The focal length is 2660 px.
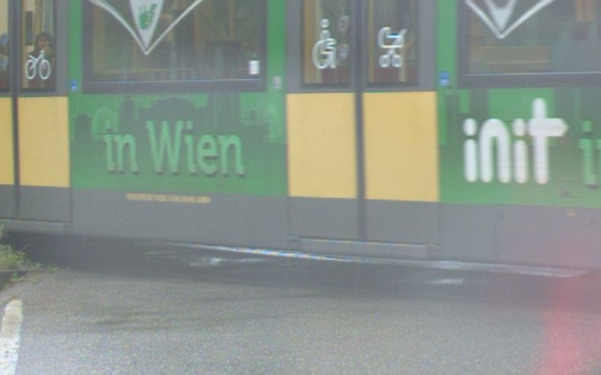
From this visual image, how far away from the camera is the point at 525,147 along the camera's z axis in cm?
1468

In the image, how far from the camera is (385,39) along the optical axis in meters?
15.7

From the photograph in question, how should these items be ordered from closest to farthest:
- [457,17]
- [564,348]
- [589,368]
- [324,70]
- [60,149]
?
[589,368], [564,348], [457,17], [324,70], [60,149]

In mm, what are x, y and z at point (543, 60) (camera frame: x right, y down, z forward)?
(1318, -681, 14373)

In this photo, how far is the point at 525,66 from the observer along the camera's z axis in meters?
15.5

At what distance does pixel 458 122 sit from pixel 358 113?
1.01 m

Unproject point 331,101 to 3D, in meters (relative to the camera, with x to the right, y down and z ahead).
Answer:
(0.19, -0.52, 16.28)

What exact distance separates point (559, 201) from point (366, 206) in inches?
77.7

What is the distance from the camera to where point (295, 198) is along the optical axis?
16686 millimetres

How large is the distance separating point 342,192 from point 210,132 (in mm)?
1492

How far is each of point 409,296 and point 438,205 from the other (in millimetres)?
845

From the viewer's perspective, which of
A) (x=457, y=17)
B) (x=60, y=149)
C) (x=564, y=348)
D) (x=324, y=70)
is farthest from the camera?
(x=60, y=149)

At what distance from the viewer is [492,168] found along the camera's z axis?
589 inches

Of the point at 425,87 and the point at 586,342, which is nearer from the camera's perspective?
the point at 586,342

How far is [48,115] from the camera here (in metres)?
19.3

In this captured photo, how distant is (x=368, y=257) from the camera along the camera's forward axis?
1588cm

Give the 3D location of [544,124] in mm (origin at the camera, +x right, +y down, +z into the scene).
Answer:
(1341, -343, 14571)

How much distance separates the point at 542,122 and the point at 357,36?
1.96 m

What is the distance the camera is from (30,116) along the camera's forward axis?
19446 millimetres

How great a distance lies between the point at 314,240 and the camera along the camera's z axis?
16.4 meters

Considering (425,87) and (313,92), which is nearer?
(425,87)

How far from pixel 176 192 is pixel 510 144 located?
11.9ft

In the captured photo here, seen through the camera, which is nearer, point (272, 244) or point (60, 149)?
point (272, 244)
